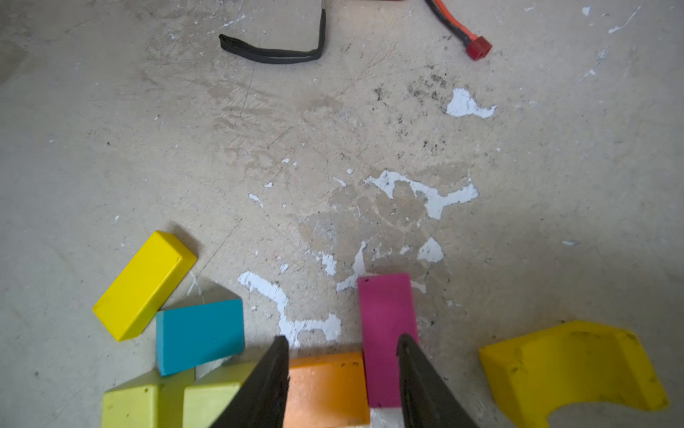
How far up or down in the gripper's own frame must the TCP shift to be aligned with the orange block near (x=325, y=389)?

down: 4.4 cm

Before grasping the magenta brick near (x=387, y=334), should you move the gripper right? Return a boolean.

true

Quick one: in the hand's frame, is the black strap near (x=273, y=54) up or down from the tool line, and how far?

up: 10.6 cm

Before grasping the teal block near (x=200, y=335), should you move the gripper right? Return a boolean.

false

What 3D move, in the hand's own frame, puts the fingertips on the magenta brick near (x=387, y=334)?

right: 2.5 cm / down: 2.2 cm / forward: 2.4 cm

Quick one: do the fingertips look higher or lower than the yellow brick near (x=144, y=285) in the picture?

lower

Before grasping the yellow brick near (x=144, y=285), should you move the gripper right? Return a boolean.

false

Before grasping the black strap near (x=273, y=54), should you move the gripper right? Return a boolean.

false

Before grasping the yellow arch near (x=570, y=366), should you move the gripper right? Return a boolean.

true

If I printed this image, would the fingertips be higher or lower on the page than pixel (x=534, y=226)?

lower

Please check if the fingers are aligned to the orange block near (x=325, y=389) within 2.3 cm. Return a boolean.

false

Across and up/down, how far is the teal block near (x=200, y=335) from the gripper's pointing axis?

left: 7.7 cm / down: 2.9 cm

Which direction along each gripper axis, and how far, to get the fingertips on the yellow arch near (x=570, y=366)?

right: 11.2 cm / down: 2.7 cm / forward: 1.0 cm

